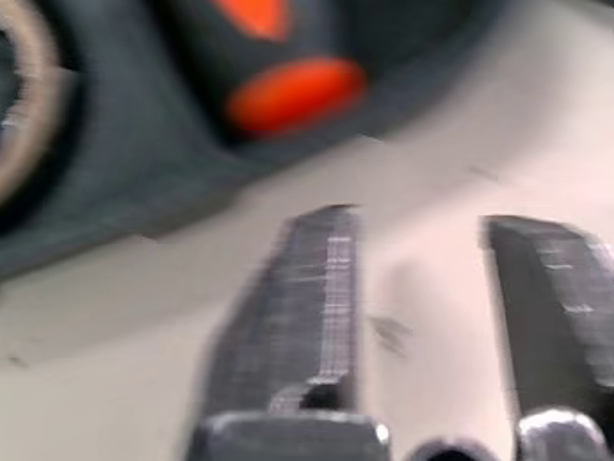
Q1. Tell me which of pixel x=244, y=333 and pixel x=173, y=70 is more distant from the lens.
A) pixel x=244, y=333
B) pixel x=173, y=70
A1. B) pixel x=173, y=70

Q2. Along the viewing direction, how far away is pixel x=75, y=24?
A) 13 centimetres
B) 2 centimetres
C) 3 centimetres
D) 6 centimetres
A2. A) 13 centimetres

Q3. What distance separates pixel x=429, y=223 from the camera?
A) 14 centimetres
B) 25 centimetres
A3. A) 14 centimetres

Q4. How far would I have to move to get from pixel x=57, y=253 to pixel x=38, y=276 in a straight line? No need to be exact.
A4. 2 centimetres

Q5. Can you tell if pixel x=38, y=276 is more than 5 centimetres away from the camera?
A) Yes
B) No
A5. A) Yes

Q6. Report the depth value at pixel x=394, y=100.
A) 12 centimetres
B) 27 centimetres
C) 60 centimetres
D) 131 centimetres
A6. A) 12 centimetres

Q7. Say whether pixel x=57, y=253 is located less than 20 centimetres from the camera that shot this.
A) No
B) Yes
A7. B) Yes

